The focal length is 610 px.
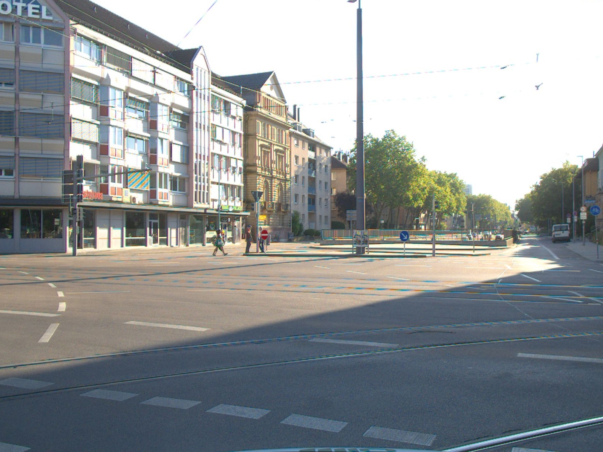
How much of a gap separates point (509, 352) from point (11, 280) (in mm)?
16256

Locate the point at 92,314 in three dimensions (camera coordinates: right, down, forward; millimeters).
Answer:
(-3636, 1464, 10683)

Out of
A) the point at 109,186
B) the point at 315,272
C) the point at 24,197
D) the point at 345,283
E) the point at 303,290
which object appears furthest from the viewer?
the point at 109,186

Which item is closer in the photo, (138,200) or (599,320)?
(599,320)

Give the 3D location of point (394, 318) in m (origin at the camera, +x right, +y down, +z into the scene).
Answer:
(1.63, 1.54, 10.65)

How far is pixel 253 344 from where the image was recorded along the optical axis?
26.8ft

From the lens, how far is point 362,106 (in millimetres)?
33849

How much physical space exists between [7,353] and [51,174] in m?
40.1

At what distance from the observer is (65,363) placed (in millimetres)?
7138

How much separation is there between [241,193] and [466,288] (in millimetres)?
57943

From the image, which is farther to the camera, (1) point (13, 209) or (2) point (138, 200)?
(2) point (138, 200)

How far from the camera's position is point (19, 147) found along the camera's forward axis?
4395 centimetres

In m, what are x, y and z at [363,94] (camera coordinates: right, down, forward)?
(3.44, -7.02, 33.90)

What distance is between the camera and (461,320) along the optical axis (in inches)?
401

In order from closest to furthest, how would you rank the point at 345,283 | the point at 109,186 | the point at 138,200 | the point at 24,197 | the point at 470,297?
the point at 470,297, the point at 345,283, the point at 24,197, the point at 109,186, the point at 138,200

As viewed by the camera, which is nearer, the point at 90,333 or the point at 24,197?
the point at 90,333

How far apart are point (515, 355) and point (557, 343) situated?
1328 mm

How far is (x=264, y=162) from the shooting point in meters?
79.9

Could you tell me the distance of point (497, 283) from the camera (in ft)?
57.7

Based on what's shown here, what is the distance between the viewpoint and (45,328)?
940 cm

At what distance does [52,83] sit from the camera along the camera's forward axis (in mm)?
44716

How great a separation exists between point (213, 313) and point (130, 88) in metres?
44.8

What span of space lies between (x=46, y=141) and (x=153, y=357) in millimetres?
41041
